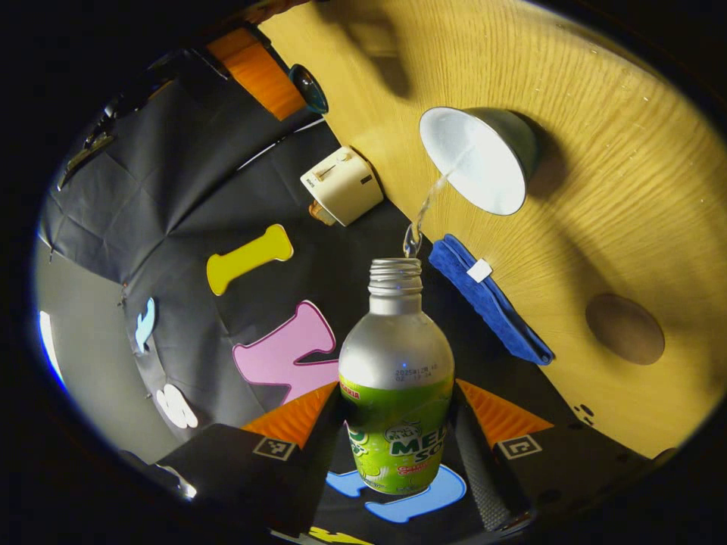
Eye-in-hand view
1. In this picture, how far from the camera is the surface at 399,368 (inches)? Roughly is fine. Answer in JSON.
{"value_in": 3}
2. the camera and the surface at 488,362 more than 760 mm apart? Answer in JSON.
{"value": false}
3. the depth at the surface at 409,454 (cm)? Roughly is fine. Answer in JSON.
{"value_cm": 9}
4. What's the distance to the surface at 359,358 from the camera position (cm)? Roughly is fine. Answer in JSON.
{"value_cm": 10}
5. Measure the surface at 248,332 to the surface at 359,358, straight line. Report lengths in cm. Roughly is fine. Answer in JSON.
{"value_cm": 50}
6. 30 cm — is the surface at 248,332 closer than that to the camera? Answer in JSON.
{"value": false}
